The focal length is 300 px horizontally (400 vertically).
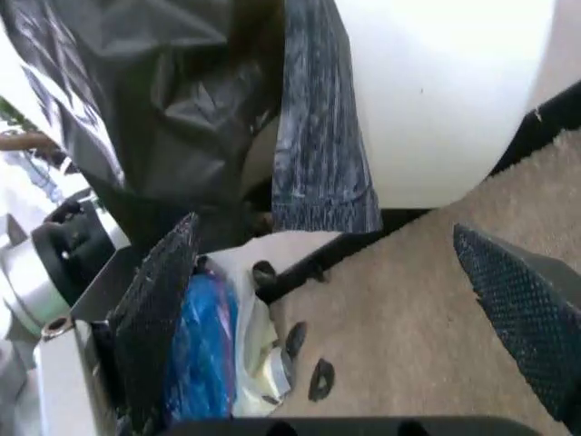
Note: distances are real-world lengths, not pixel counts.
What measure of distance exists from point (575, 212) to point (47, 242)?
1.891 ft

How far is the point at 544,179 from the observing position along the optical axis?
0.415 m

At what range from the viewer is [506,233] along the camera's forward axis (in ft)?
1.388

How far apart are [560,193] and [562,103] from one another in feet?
0.319

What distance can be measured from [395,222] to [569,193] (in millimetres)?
264

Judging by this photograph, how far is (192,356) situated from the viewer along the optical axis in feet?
2.130

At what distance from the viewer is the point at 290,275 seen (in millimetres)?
777

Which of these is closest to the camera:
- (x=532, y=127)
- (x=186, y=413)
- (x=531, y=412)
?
(x=531, y=412)

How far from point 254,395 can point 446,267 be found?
1.370 ft

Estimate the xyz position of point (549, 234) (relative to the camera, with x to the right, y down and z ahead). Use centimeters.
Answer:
(34.3, 1.4, 37.9)

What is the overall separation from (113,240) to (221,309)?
447mm

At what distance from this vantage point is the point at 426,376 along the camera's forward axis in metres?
0.420

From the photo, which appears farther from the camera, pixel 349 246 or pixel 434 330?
pixel 349 246

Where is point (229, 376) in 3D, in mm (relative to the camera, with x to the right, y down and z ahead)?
(-119, 246, 620)

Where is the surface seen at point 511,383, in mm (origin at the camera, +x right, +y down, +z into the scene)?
(263, 143, 339)

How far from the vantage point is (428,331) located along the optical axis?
1.471 ft

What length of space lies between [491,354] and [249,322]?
485mm

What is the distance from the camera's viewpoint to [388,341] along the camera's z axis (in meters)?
0.496

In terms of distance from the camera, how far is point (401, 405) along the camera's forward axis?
0.427 metres

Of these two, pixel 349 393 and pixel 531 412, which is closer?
pixel 531 412

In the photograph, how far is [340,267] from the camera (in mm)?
682

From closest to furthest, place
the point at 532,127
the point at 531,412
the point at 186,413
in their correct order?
the point at 531,412
the point at 532,127
the point at 186,413

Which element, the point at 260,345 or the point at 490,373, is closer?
the point at 490,373
